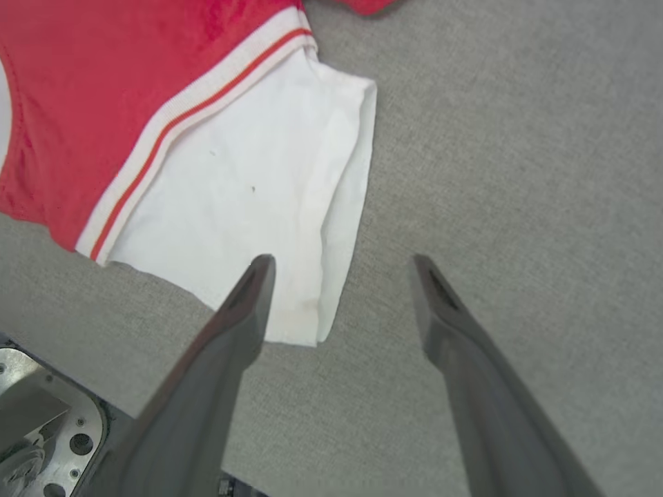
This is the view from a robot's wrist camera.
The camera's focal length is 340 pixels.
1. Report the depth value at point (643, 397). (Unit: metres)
~0.180 metres
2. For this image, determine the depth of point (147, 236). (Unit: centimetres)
~17.7 centimetres
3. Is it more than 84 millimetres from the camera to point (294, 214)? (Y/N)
Y
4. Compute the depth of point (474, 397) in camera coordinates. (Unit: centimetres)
~6.7 centimetres
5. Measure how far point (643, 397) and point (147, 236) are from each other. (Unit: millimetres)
~287 millimetres
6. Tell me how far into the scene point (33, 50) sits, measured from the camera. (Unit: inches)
~6.8 inches
